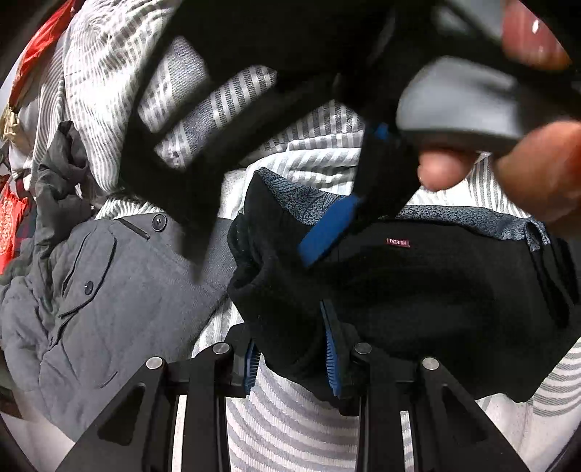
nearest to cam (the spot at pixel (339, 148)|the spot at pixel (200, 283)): The spot at pixel (200, 283)
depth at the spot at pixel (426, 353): 132 millimeters
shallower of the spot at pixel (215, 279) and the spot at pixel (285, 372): The spot at pixel (285, 372)
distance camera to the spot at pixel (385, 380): 61 millimeters
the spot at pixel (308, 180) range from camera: 280 millimeters
